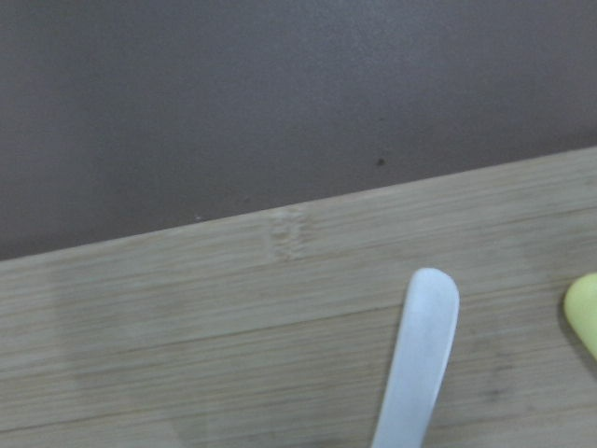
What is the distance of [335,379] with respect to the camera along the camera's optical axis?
0.15 metres

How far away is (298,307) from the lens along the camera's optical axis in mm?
153

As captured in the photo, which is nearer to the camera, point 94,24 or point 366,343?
point 366,343

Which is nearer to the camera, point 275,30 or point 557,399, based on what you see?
point 557,399

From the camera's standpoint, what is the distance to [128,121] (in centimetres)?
17.5

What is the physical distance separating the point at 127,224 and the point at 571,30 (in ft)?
0.61

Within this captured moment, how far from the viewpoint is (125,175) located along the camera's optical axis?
17.5cm

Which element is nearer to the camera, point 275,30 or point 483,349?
point 483,349

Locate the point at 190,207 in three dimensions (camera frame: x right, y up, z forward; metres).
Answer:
(-0.044, 0.006, 0.173)

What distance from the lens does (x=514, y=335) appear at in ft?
0.48

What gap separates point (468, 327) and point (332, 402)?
0.05 m

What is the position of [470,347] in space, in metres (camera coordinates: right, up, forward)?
(0.059, -0.043, 0.149)

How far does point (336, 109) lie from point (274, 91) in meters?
0.03

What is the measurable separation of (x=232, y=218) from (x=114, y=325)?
0.06m

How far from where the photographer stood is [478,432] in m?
0.15

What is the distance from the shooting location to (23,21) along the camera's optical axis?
6.99 inches

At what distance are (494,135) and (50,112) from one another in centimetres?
17.8

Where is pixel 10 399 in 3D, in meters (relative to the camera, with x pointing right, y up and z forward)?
(-0.108, -0.066, 0.160)

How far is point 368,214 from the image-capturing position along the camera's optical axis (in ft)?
0.49

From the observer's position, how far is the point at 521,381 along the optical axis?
0.485ft

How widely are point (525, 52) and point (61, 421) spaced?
22.2cm
